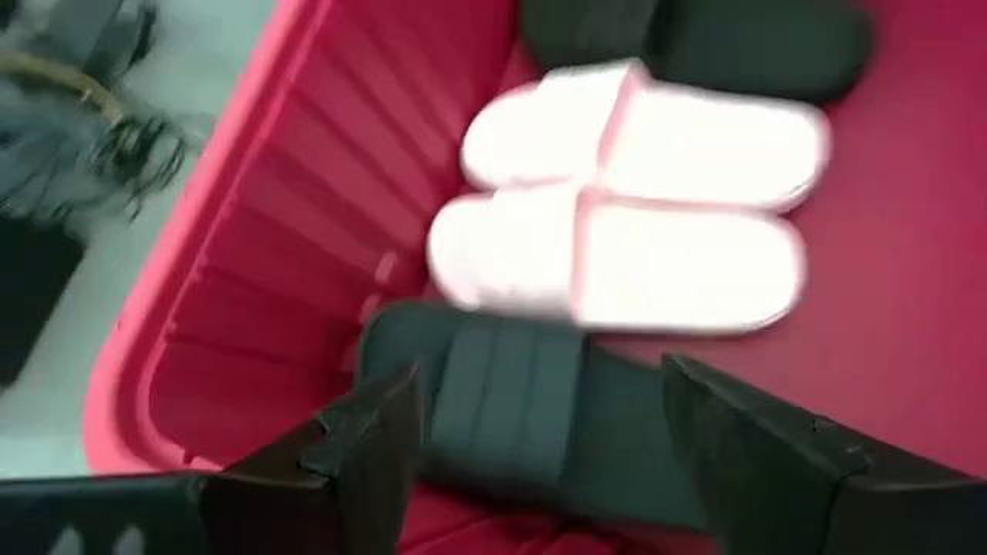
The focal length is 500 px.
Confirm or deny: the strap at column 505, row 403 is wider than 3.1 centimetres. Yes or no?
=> yes
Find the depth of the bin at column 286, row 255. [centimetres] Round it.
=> 27
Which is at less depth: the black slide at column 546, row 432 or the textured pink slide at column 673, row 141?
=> black slide
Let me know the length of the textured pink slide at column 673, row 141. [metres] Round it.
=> 0.24
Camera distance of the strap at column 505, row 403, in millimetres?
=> 250
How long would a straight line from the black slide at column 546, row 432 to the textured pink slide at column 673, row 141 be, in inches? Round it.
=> 9
